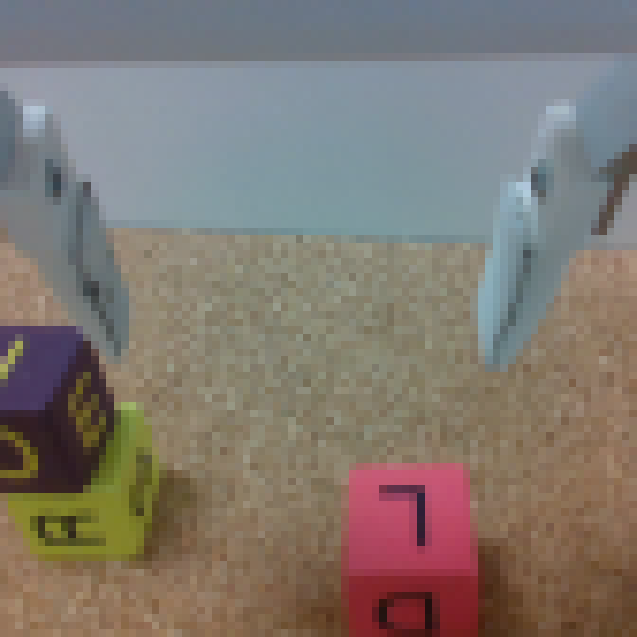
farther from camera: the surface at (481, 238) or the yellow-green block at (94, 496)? surface at (481, 238)
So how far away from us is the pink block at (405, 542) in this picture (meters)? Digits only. 0.205
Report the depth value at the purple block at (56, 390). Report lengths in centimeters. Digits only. 21.0
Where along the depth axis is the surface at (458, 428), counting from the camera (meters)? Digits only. 0.277
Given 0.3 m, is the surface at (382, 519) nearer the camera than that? Yep
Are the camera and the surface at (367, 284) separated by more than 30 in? Nope
